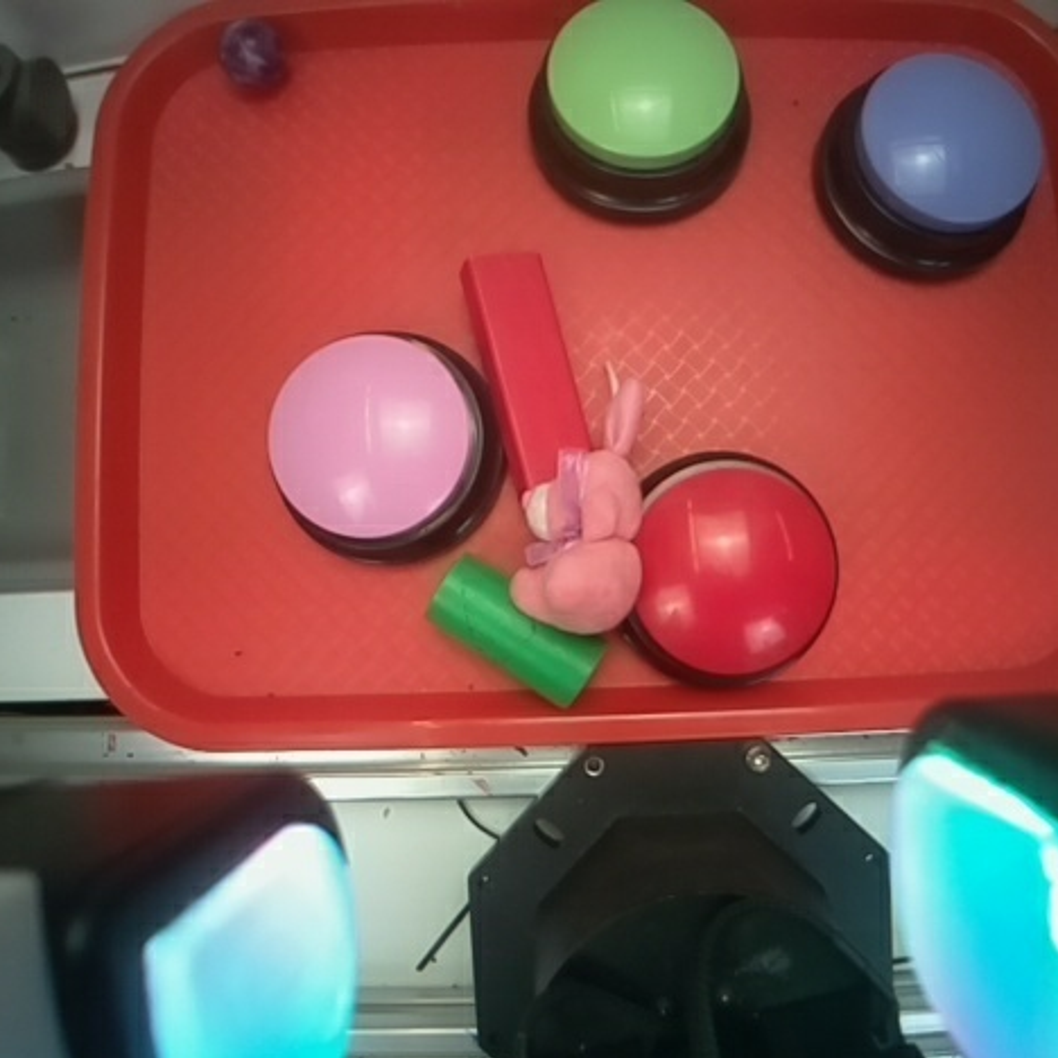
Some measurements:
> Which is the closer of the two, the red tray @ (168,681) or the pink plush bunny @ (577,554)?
the pink plush bunny
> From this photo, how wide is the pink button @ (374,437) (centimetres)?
7.6 centimetres
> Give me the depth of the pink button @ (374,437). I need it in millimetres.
251 millimetres
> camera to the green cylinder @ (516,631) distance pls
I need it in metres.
0.253 metres
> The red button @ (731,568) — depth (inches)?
9.9 inches
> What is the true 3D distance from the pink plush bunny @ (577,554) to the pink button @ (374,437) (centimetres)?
8.4 centimetres
